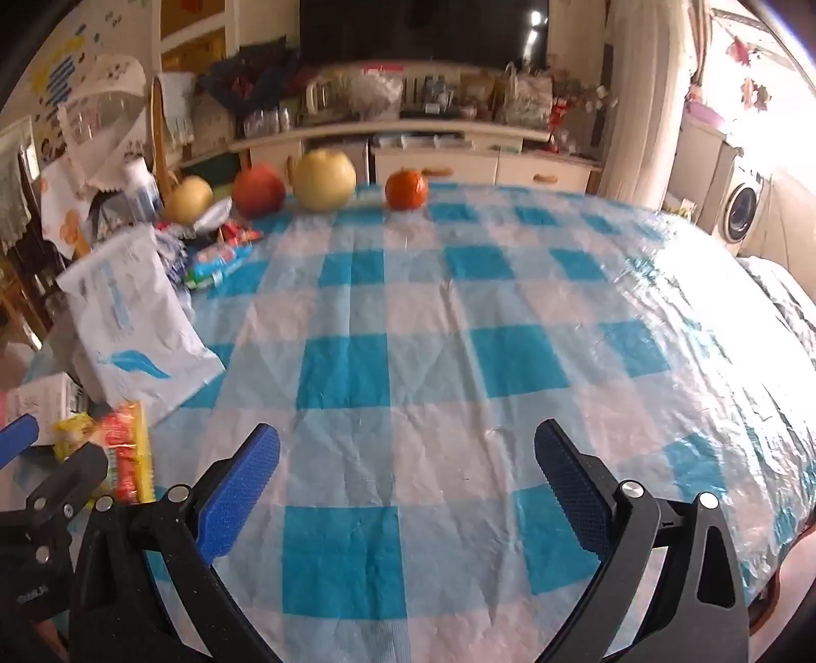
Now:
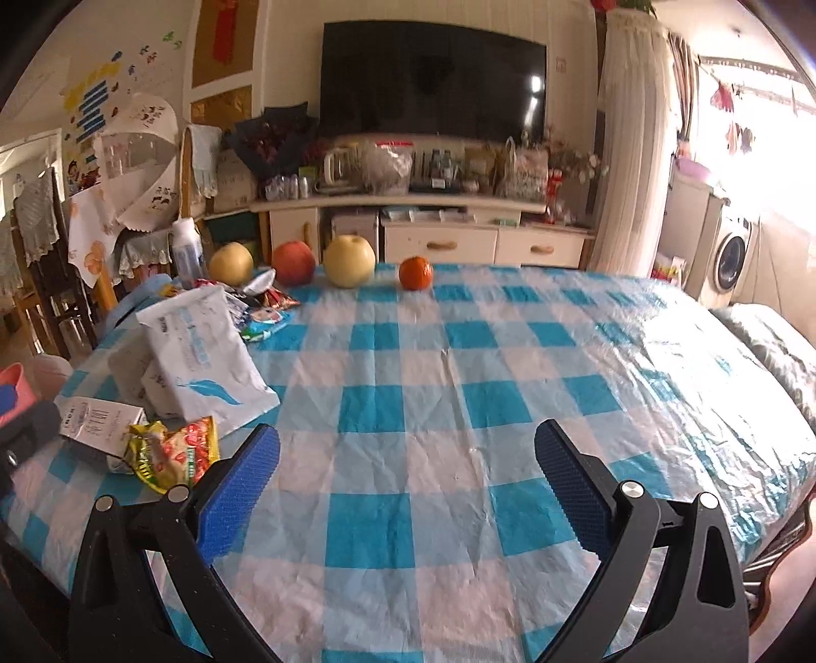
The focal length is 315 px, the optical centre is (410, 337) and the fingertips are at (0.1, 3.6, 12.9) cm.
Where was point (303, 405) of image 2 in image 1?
[253, 370]
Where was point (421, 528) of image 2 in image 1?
[415, 558]
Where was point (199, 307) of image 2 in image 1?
[122, 257]
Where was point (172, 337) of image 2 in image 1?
[92, 301]
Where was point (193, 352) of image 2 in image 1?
[114, 315]
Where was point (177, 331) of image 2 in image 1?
[97, 292]
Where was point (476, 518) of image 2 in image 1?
[494, 542]
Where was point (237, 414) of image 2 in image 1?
[170, 391]
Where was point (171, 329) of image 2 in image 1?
[90, 290]
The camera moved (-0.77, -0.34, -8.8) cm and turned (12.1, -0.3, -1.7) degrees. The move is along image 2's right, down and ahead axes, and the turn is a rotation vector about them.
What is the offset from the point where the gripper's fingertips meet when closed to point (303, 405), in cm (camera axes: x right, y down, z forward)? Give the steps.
Match in image 1: (253, 370)
Lens distortion: too large to triangulate
Depth ≈ 27.0 cm
Right of the camera ≈ -9.7 cm
Down from the camera ≈ 6.2 cm
From the fingertips = (right, down, depth) - fingertips = (-9.7, 6.2, 27.0) - (0.1, 3.6, 12.9) = (-9.8, 2.6, 14.1) cm
Between the fingers? no
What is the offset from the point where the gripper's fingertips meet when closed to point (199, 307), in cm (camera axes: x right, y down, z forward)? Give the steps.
Match in image 1: (122, 257)
Lens distortion: too large to triangulate
Depth ≈ 25.0 cm
Right of the camera ≈ -20.1 cm
Down from the camera ≈ -2.9 cm
From the fingertips = (right, down, depth) - fingertips = (-20.1, -2.9, 25.0) - (0.1, 3.6, 12.9) = (-20.2, -6.5, 12.1) cm
Between the fingers? no
